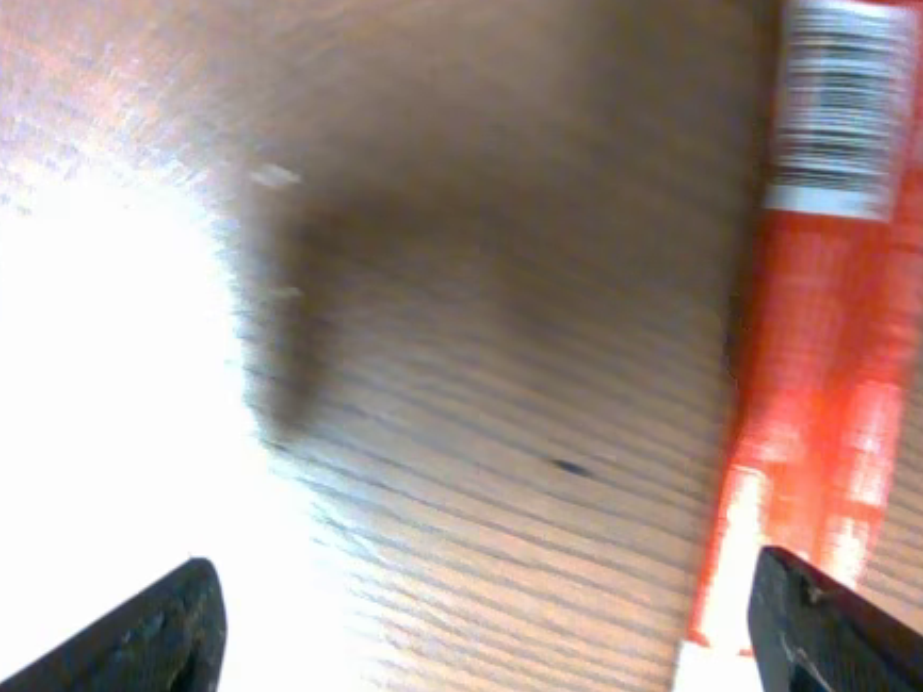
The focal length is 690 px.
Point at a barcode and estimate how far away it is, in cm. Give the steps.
Position in the image: (847, 79)
Opposite edges: (781, 99), (908, 113)
Apparent size = sqrt((908 - 781)^2 + (113 - 99)^2) = 128 px
True size: about 2.1 cm
Depth = focal length * true size / apparent size = 690 * 2.1 / 128 = 11.3 cm
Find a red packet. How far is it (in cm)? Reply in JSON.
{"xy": [885, 37], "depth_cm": 10.8}
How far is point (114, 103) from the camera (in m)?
0.097
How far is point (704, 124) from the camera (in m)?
0.112
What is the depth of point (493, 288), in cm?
11.4
